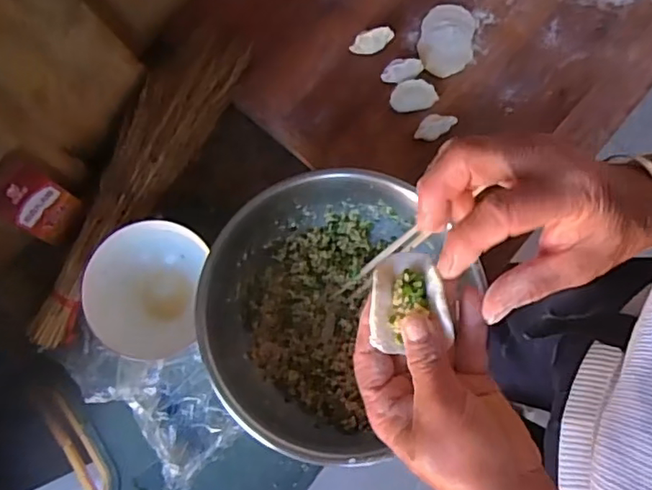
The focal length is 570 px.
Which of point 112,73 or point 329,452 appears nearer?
point 329,452

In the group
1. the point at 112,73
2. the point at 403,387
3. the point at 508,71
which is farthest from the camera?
the point at 508,71

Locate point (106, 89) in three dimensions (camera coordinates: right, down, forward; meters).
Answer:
(-0.234, -0.165, 0.606)

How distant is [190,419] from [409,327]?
37.9 centimetres

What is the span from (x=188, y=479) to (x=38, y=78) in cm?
42.7

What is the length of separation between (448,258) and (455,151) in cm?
5.4

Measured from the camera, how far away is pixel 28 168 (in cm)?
58.4

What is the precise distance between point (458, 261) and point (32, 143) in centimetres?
47.5

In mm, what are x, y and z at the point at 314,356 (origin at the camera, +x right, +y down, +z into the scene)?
(-13, 119, 610)

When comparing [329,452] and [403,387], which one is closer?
[403,387]

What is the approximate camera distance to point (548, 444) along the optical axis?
1.284 feet

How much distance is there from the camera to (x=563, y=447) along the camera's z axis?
375 millimetres

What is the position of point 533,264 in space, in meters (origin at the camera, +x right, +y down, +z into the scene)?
(0.107, 0.010, 0.295)

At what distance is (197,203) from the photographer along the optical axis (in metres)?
0.639

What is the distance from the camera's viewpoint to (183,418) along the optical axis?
61.4 centimetres

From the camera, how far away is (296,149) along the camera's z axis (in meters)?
0.664

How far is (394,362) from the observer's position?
33.7 cm

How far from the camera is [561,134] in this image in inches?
25.97

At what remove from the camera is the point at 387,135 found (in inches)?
25.37

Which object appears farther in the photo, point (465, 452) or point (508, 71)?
point (508, 71)

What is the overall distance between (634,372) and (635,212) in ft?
0.294

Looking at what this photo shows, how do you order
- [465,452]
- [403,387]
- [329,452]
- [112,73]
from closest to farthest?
1. [465,452]
2. [403,387]
3. [329,452]
4. [112,73]

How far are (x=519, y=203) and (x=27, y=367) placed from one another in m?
0.574
